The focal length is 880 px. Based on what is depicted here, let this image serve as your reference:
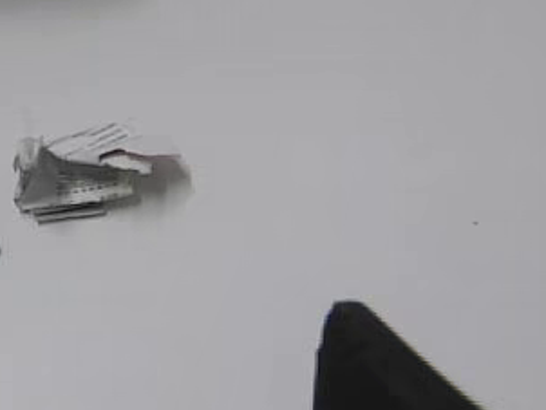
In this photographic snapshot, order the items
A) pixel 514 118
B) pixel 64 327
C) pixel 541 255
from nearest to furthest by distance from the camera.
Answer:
pixel 64 327
pixel 541 255
pixel 514 118

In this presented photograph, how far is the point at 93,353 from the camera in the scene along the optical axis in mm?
363

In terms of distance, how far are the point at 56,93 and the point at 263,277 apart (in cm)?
14.9

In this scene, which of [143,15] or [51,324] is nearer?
[51,324]

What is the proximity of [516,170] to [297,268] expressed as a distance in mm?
121

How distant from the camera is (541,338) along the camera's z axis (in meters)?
0.39

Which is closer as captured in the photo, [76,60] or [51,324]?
[51,324]

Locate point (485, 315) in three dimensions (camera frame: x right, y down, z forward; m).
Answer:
(0.089, 0.046, 0.392)

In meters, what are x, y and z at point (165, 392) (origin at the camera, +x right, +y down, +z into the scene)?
(-0.043, 0.076, 0.355)

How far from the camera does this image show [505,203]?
1.407ft

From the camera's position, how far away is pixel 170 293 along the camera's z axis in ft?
1.26

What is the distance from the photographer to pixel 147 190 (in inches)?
16.33

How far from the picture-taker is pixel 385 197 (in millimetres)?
424

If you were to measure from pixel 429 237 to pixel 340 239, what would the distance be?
0.04 m

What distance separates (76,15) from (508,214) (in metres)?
0.25

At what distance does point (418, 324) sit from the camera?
38.6cm

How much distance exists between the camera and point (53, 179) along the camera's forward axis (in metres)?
0.40

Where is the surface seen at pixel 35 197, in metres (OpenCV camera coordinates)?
(-0.110, -0.003, 0.401)

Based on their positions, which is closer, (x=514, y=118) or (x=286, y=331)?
(x=286, y=331)

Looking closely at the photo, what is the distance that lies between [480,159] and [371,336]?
1.137 ft

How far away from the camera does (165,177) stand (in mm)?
420

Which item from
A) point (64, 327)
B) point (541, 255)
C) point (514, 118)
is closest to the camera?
point (64, 327)

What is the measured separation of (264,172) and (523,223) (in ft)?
0.39
